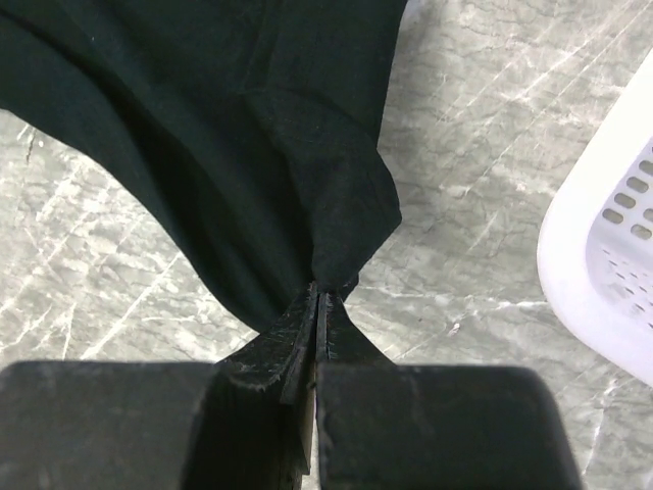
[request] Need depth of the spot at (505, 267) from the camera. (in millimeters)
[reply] Approximately 232 mm
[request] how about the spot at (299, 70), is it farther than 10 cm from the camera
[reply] Yes
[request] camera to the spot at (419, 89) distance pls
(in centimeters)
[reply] Approximately 22.8 cm
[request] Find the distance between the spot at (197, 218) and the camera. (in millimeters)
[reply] Approximately 266 mm
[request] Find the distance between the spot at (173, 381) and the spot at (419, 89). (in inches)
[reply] Approximately 9.0 in
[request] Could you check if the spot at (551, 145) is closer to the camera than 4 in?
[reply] No
